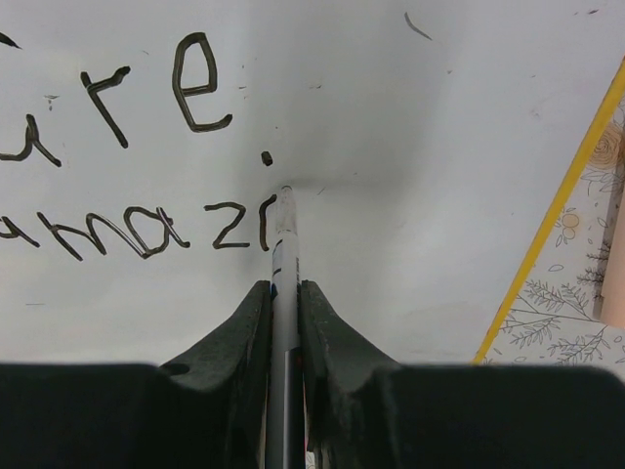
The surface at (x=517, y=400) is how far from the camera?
about 32 mm
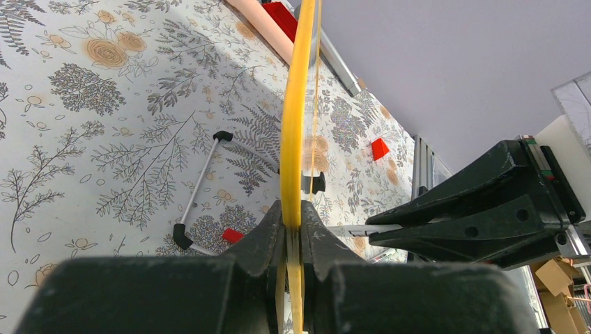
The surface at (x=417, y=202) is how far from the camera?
about 228 mm
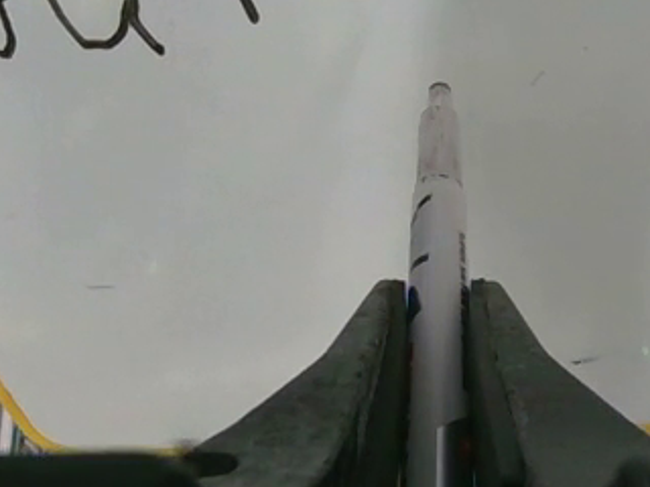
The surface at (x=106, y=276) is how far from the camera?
about 334 mm
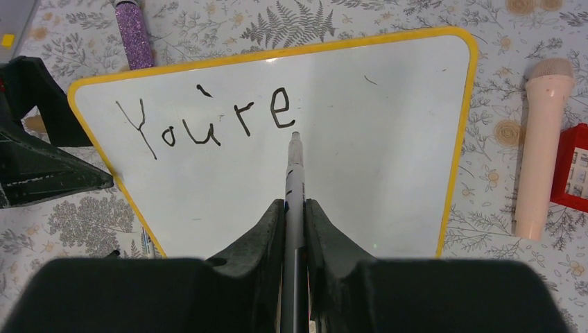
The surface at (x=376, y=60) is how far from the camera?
about 229 mm
